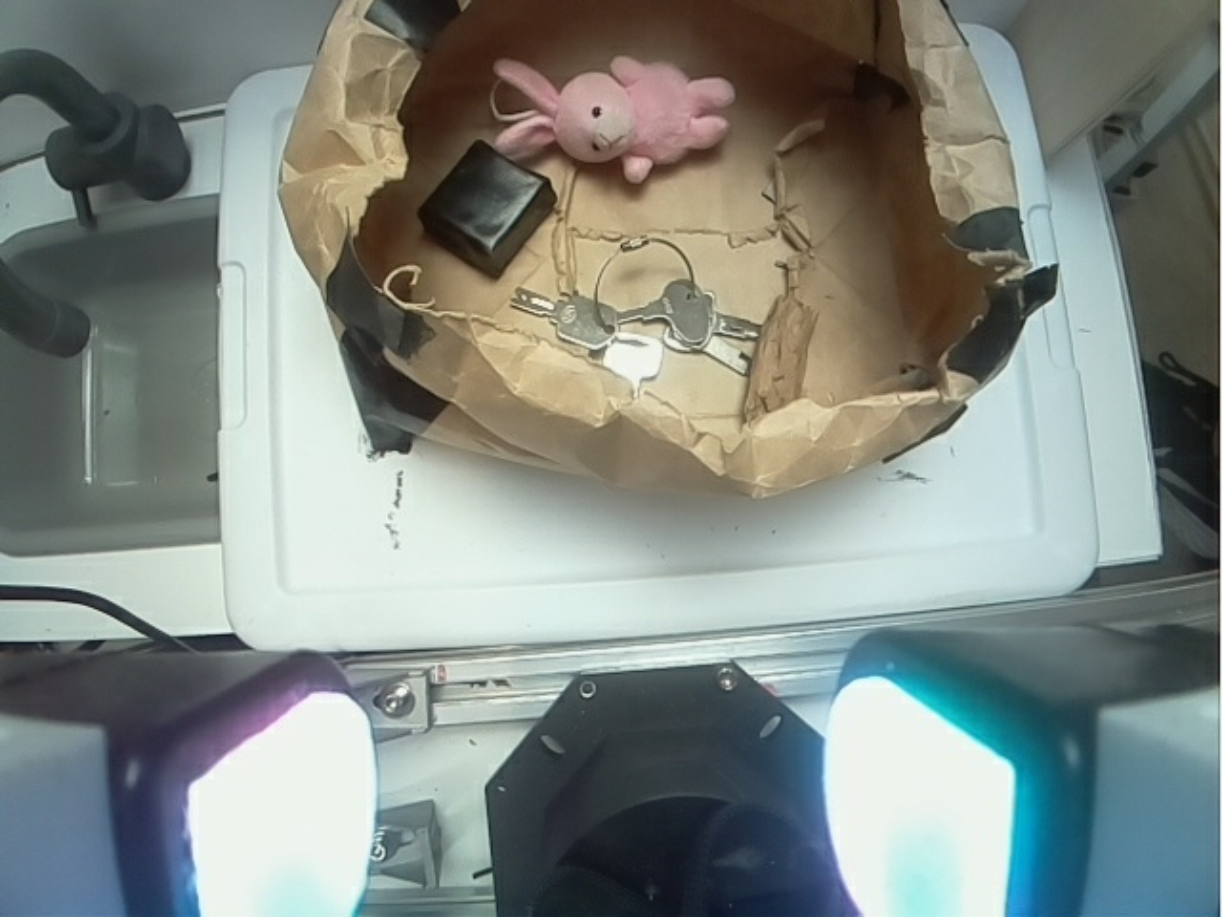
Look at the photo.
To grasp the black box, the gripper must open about 4.6 centimetres.
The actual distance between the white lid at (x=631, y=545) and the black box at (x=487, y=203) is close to 16.5 centimetres.
